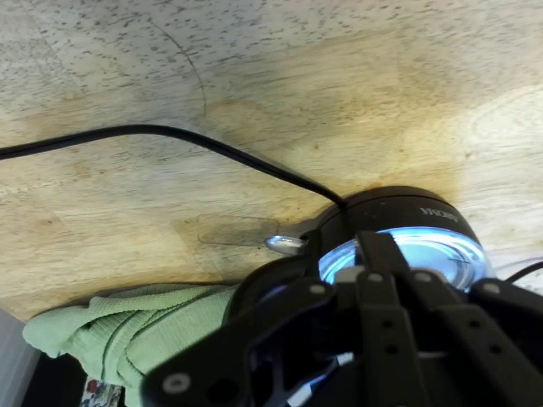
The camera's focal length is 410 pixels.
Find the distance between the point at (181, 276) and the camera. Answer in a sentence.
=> From where the picture was taken, the point at (181, 276) is about 43 cm away.
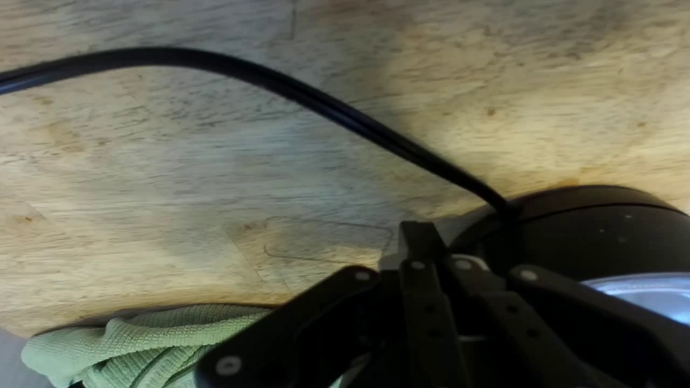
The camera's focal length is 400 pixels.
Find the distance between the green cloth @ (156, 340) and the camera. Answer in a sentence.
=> From where the picture was taken, the green cloth @ (156, 340) is about 26 cm away.
